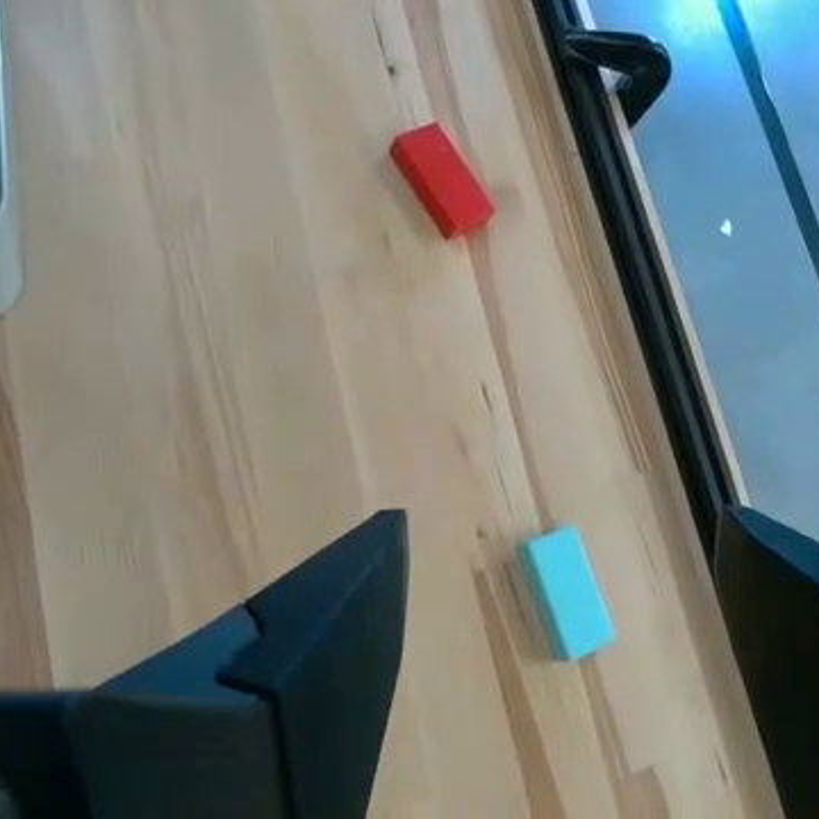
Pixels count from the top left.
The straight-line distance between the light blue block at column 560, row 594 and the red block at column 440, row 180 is 228 mm.
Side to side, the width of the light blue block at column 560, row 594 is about 32 mm.
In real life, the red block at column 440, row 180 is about 67 mm long.
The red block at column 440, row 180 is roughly 35 mm across.
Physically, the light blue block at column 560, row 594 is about 60 mm in length.
